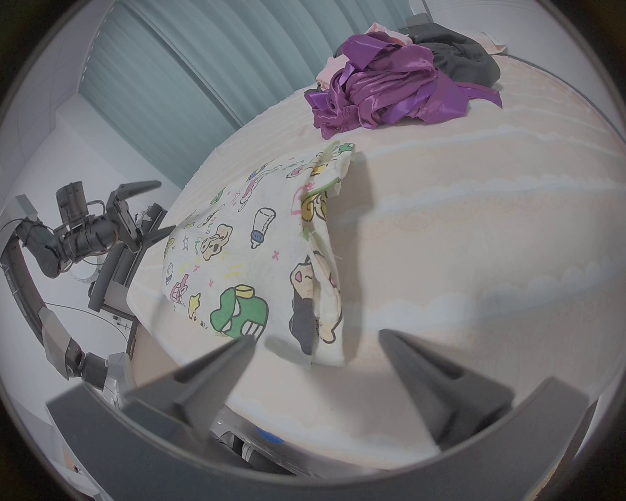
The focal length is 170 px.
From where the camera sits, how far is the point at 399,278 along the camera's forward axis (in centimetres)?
9.3

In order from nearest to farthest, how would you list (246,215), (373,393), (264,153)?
1. (373,393)
2. (246,215)
3. (264,153)

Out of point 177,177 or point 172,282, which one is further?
point 177,177

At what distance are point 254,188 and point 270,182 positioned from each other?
28 mm

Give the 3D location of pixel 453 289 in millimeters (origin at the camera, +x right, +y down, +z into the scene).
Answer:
(76, 21, 74)

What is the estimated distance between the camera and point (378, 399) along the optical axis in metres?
0.067

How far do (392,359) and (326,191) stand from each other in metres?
0.110

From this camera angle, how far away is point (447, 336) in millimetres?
66

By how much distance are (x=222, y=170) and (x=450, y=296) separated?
639mm

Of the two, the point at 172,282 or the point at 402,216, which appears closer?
the point at 402,216

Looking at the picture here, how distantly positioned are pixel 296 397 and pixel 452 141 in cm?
24.9

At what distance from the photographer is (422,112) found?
13.6 centimetres

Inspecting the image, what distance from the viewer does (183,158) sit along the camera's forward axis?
5.302 ft

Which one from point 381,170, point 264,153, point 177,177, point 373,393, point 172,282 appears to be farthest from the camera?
point 177,177

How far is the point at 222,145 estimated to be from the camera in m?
1.037

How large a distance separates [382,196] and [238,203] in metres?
0.159

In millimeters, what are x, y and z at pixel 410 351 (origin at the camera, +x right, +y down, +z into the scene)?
(45, 45, 63)

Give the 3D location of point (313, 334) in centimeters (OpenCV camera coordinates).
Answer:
(0.0, 4.8, 9.2)

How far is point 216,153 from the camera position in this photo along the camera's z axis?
1.001 m

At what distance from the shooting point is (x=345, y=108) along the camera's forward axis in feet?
0.617

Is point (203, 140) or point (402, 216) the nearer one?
point (402, 216)

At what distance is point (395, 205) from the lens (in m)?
0.118
